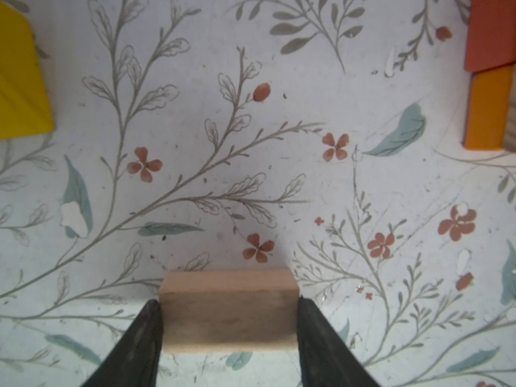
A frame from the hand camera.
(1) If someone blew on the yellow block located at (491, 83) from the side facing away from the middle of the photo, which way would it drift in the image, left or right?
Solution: Left
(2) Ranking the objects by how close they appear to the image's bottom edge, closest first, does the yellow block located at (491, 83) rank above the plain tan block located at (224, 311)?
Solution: No
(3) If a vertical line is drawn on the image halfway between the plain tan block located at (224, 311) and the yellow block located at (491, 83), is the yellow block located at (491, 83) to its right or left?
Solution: Right
